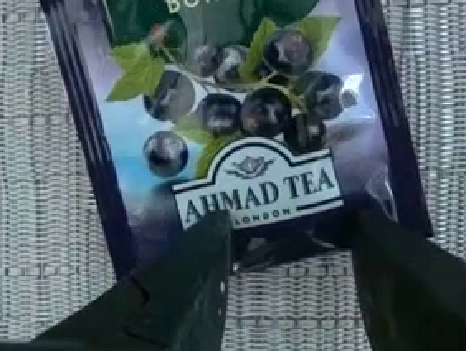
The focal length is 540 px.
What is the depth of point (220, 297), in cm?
9.2
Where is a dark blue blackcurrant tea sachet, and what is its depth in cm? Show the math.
Position in the image: (210, 2)
Edges: (73, 111), (389, 42)
Size in the image = √((389 − 73)² + (111 − 42)²) = 323 px
True size ≈ 6.4 cm
Distance from the camera = focal length × true size / size in the image = 540 × 6.4 / 323 = 10.7 cm
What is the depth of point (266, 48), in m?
0.105
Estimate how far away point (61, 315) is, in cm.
11.9
